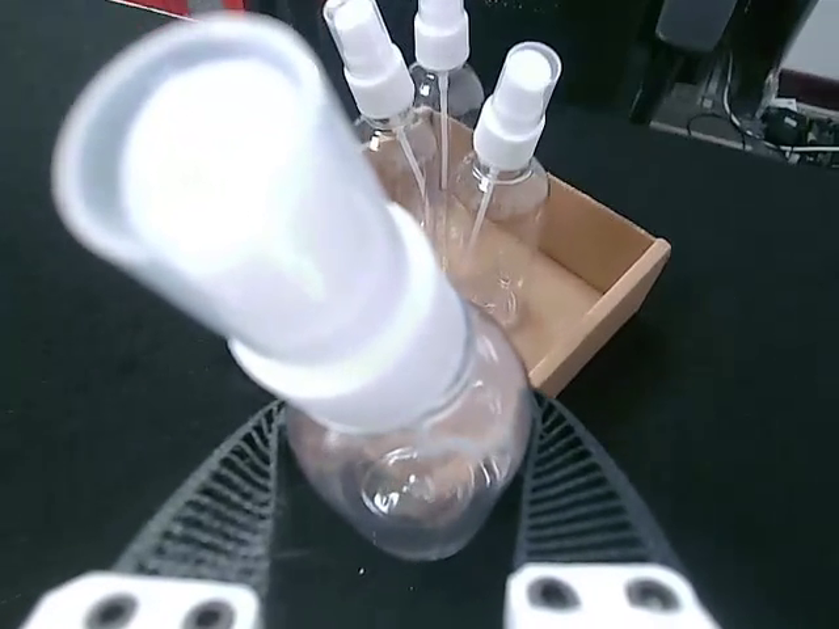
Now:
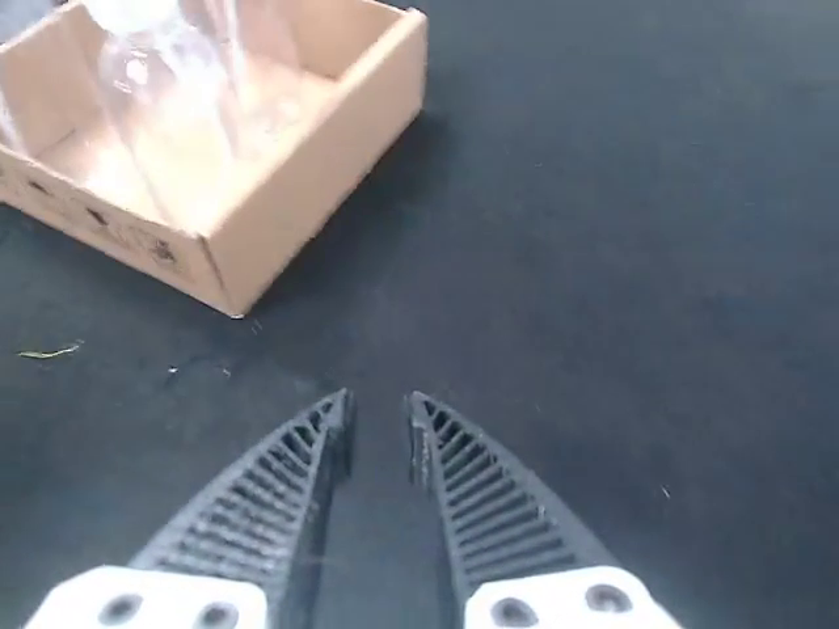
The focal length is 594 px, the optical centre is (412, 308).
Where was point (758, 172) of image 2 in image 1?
out of view
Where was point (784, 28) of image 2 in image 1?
out of view
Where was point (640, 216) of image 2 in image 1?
out of view
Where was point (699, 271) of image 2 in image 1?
out of view
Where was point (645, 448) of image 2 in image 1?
out of view
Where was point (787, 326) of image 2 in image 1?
out of view
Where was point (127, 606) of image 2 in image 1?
on the gripper
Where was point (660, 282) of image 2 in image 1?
out of view
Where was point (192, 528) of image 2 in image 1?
on the gripper
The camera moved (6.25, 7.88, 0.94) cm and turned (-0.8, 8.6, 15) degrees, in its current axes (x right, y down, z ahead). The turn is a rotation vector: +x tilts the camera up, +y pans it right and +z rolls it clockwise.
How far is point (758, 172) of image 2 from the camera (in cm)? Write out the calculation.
Match in image 1: out of view, so can't triangulate
Depth ≈ 25.5 cm
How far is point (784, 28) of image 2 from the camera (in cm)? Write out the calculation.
Match in image 1: out of view, so can't triangulate
Depth ≈ 29.9 cm
